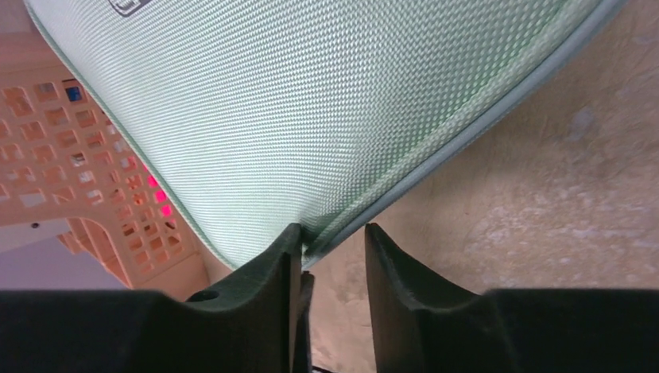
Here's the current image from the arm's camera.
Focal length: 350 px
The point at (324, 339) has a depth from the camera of 0.351 m.
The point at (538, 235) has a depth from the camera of 0.174 m.
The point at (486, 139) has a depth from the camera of 0.171 m.
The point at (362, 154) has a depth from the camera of 0.126 m.
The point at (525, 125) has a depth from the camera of 0.158 m.
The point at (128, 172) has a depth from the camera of 0.360 m.
